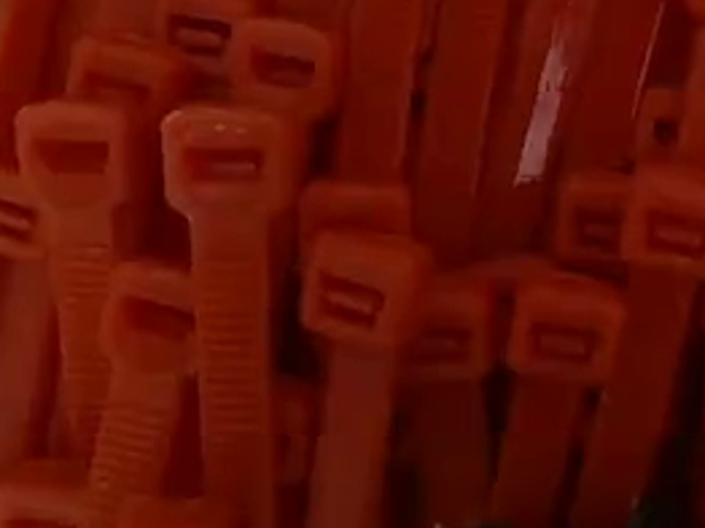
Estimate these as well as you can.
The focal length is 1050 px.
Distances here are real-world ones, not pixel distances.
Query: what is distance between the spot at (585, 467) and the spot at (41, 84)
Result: 0.062 meters.
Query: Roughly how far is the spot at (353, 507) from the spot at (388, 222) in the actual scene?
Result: 0.025 meters.
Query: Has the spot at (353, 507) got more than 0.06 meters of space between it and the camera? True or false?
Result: True.
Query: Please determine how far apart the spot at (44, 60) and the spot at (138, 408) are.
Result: 0.034 meters.
